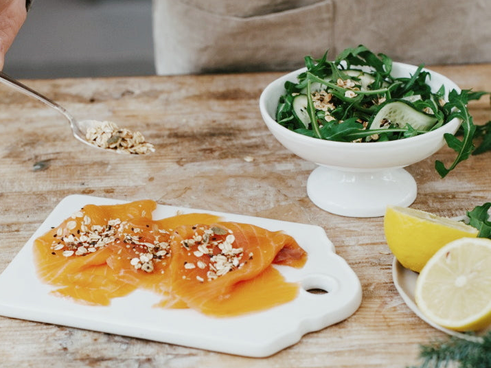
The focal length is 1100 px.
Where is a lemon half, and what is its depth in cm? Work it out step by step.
Position in the image: (419, 234)
Endpoints: (384, 235), (477, 233)
Apparent size = sqrt((477 - 384)^2 + (235 - 233)^2) = 93 px
Physical size: about 6.6 cm
Distance from the camera = focal length * physical size / apparent size = 1100 * 6.6 / 93 = 78.1 cm
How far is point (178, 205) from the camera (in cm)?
91.2
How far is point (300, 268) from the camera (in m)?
0.810
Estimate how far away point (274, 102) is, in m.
0.919
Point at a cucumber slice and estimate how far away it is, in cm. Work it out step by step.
Position in the image: (402, 117)
Endpoints: (375, 115), (435, 120)
Apparent size = sqrt((435 - 375)^2 + (120 - 115)^2) = 60 px
Physical size: about 4.6 cm
Distance from the camera = focal length * physical size / apparent size = 1100 * 4.6 / 60 = 84.3 cm
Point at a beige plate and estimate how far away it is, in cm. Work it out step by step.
Position in the image: (408, 298)
Endpoints: (393, 272), (471, 339)
Apparent size = sqrt((471 - 393)^2 + (339 - 272)^2) = 103 px
Physical size: about 7.5 cm
Distance from the camera = focal length * physical size / apparent size = 1100 * 7.5 / 103 = 80.1 cm
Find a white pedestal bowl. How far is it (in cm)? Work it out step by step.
Position in the image: (359, 161)
Endpoints: (275, 138), (441, 147)
Apparent size = sqrt((441 - 275)^2 + (147 - 138)^2) = 166 px
Physical size: about 13.3 cm
Distance from the camera = focal length * physical size / apparent size = 1100 * 13.3 / 166 = 88.1 cm
